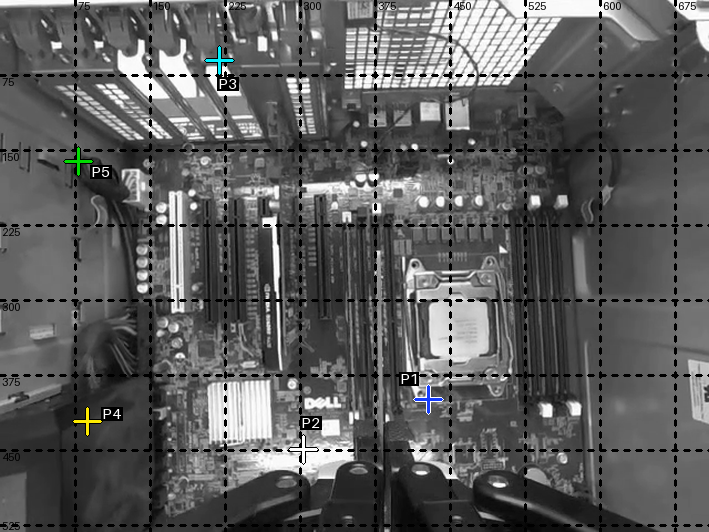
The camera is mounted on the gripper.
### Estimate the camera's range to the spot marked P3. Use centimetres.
About 21.7 cm

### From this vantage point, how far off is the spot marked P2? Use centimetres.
About 31.5 cm

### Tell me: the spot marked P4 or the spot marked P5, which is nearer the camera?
The spot marked P4

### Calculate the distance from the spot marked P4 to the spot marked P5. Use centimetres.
About 15.2 cm

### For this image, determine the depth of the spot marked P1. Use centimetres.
About 32.0 cm

